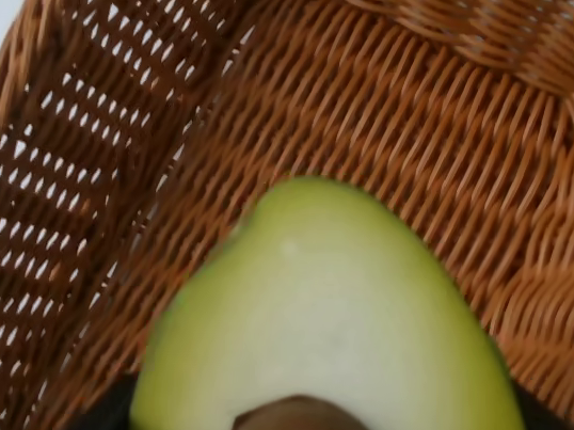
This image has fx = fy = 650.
closer: pixel <81, 15> or pixel <280, 62>	Pixel <81, 15>.
the basket weave at pixel <397, 109> observed depth	22.5 centimeters.
distance from camera to pixel <74, 141>	20.9 centimeters.
